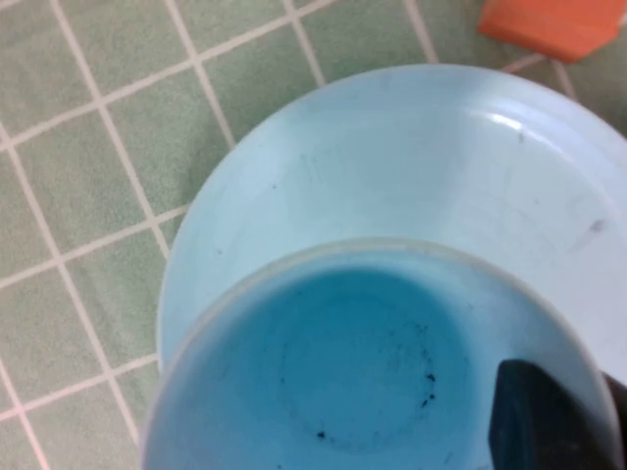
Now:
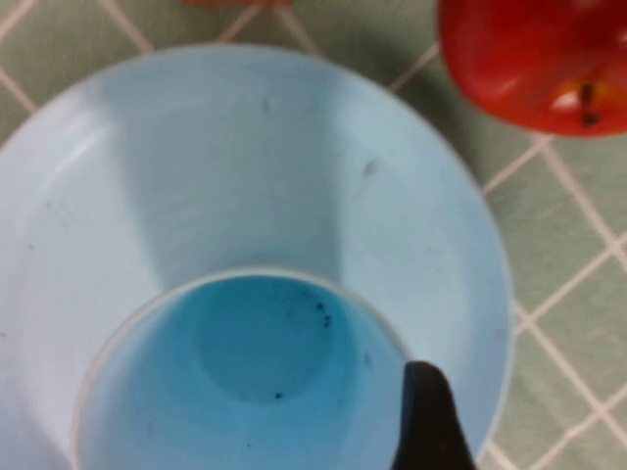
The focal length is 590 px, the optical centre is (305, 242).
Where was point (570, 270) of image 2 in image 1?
out of view
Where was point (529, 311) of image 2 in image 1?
out of view
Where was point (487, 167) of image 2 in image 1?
out of view
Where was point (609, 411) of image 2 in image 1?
out of view
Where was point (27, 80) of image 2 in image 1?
[320, 53]
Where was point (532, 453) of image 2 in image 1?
out of view
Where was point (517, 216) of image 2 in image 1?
out of view
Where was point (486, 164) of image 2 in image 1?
out of view
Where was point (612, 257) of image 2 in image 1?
out of view
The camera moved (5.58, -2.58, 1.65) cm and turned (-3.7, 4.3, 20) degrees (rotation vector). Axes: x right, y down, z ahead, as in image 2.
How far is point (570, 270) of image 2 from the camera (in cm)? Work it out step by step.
In image 1: out of view, so can't triangulate
Depth by eye: about 23.8 cm
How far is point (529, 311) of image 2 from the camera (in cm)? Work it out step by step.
In image 1: out of view, so can't triangulate
Depth by eye: about 24.0 cm
